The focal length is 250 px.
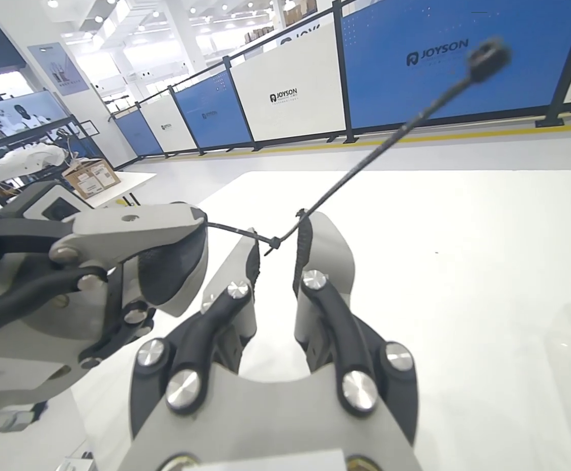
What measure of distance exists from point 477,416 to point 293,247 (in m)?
0.256

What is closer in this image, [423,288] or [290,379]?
[290,379]

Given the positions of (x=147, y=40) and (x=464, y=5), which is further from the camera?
(x=147, y=40)

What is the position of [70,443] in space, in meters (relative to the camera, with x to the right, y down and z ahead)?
(-0.846, 0.820, 0.867)

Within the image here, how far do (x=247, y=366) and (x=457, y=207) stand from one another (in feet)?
1.147

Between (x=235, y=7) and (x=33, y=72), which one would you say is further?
(x=235, y=7)

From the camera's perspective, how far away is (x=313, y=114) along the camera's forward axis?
2448 millimetres

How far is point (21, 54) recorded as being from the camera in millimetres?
3170

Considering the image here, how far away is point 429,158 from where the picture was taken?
166.9 centimetres

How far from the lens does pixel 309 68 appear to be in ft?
7.176

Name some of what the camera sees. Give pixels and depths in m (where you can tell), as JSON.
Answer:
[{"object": "table", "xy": [458, 291], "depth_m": 0.242}, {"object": "zip tie", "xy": [383, 145]}]

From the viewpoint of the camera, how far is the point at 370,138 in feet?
7.301

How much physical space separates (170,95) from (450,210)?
4.032 meters

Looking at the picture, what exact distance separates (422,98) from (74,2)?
609.7 cm

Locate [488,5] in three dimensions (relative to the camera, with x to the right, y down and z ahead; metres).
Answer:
(1.258, -1.428, 1.425)

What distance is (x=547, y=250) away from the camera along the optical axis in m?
0.249

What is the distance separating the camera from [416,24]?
1.643m

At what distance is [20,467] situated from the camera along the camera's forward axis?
2.929 ft
